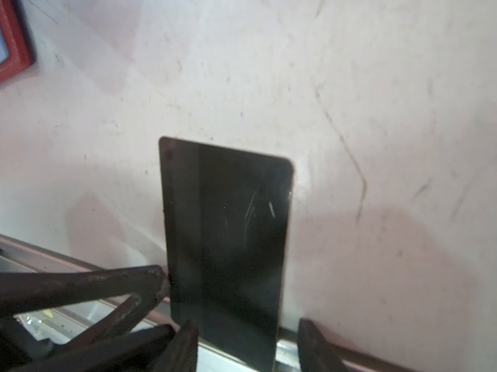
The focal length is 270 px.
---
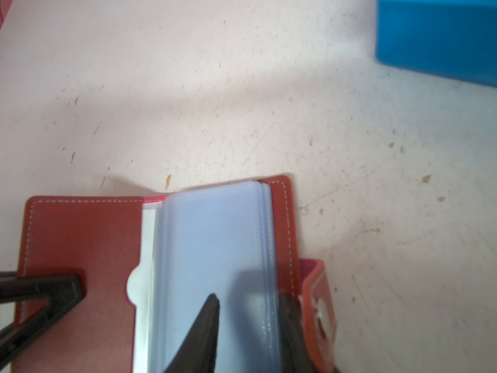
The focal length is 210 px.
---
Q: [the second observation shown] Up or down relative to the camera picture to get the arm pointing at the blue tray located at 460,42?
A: up
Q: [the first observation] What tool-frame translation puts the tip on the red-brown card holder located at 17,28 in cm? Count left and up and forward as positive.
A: (9.9, 9.2, 7.3)
